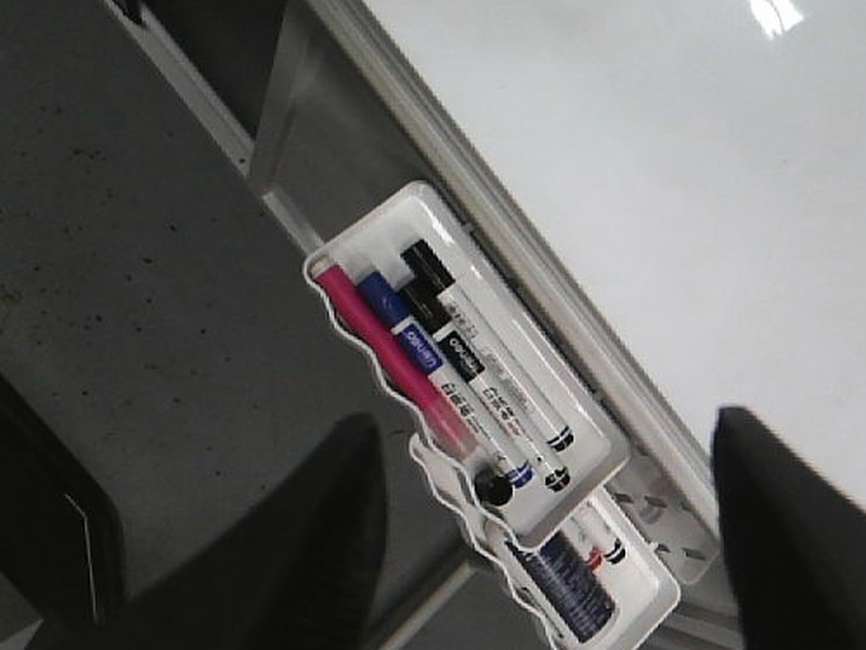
**Question:** Looking at the image, is the marker @ (x=383, y=300) situated on the gripper's left or right?
**Answer:** left

**Question:** What's the along-axis gap between the gripper tips and the marker @ (x=383, y=300)? I need it in centimeters.
**Answer:** 32.0

